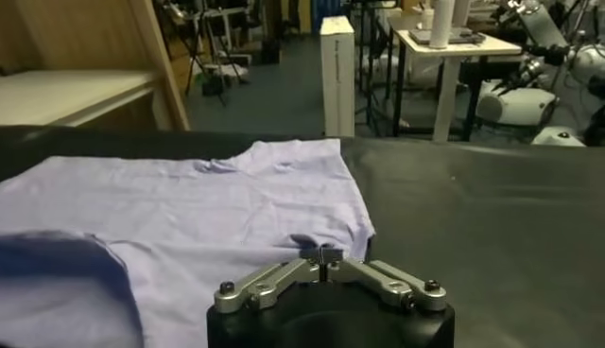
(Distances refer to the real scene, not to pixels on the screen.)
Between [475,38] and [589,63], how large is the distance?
405mm

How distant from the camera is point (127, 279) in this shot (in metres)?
0.283

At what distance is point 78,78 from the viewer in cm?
117.5

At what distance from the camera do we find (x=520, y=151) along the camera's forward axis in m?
0.472

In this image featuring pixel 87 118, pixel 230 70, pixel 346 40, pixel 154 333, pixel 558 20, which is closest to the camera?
pixel 154 333

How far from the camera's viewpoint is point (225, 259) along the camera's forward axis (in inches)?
11.76

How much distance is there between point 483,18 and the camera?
225.1 centimetres

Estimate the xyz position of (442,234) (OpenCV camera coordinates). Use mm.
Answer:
(150, 61, 336)

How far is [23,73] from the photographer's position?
1310 mm

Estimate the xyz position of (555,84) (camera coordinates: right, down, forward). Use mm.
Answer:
(2139, -801, 2623)

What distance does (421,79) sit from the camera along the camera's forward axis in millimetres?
3290

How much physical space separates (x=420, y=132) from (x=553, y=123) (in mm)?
1073

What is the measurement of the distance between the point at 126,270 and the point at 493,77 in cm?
389.1

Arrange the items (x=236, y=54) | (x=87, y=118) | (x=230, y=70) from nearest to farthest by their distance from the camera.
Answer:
(x=87, y=118), (x=230, y=70), (x=236, y=54)

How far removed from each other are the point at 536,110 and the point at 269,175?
257.7 centimetres

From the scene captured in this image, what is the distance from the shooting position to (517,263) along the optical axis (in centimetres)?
29.8

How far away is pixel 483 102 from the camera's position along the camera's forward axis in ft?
8.024

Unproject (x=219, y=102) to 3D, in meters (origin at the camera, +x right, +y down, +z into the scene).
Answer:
(-0.935, -0.842, 3.437)

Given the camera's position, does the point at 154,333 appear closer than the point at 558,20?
Yes

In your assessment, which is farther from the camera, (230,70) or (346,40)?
(230,70)

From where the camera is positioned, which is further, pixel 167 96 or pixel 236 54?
pixel 236 54

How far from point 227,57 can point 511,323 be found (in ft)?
15.258

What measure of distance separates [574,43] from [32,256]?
166.0 cm
